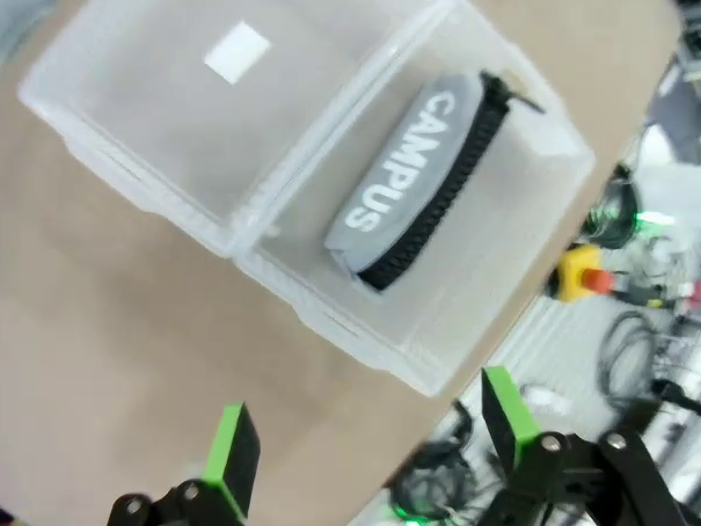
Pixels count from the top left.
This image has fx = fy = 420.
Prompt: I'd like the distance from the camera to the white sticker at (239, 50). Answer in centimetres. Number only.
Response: 32.7

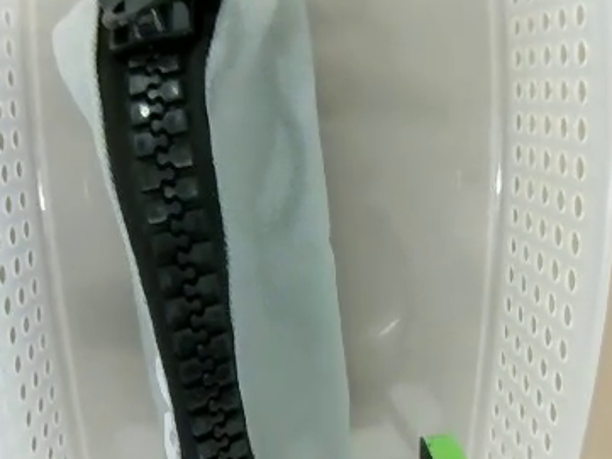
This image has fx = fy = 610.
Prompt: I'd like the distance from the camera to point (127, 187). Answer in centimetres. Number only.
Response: 14.1

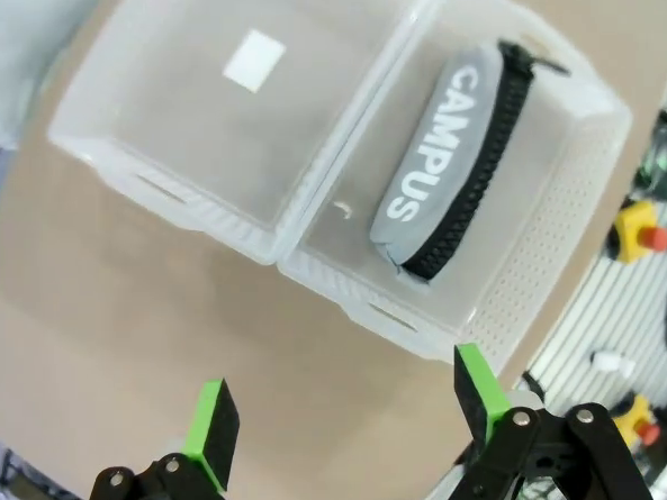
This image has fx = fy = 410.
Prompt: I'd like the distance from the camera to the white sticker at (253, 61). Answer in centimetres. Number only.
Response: 33.3

